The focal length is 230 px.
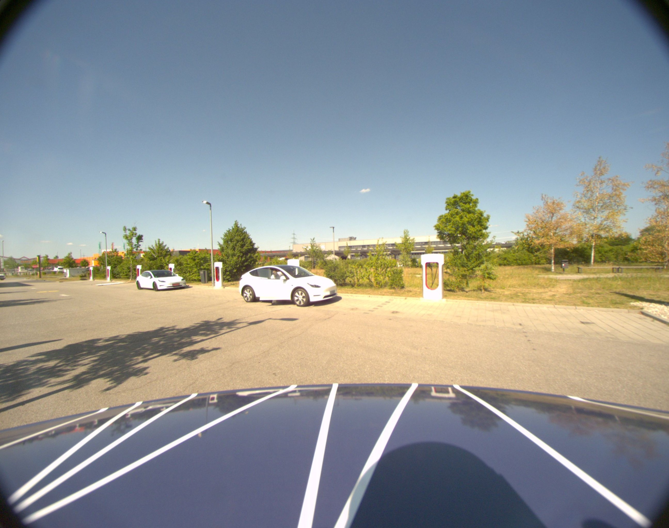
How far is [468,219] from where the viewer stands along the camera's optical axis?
1291 cm

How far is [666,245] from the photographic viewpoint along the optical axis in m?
16.2

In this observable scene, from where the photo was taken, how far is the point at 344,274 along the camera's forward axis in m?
13.6

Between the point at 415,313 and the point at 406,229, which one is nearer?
the point at 415,313

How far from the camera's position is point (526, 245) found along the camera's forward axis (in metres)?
27.4

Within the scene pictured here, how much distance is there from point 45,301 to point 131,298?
418 centimetres

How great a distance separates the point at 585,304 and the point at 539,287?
12.0ft

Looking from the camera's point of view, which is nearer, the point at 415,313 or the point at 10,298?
the point at 415,313

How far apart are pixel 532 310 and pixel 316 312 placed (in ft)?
23.1

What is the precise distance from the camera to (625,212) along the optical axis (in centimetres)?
1917

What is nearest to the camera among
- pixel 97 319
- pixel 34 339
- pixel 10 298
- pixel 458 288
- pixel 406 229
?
pixel 34 339

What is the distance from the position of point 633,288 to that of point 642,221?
1244cm

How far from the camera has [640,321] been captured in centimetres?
604

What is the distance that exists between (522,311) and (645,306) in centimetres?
360

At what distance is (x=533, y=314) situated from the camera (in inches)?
281

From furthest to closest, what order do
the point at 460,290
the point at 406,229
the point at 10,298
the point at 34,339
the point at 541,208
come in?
1. the point at 406,229
2. the point at 541,208
3. the point at 10,298
4. the point at 460,290
5. the point at 34,339

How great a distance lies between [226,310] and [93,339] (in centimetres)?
387

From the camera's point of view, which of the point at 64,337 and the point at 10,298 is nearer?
the point at 64,337

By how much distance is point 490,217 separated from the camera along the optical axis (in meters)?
13.4

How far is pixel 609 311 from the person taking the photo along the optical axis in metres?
6.76

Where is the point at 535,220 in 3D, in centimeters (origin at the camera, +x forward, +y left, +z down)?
(1984, -1691, -386)

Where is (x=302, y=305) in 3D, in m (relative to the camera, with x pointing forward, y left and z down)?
(8.86, 1.26, 1.46)

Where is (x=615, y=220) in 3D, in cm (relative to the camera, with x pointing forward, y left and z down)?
(1843, -2193, -361)
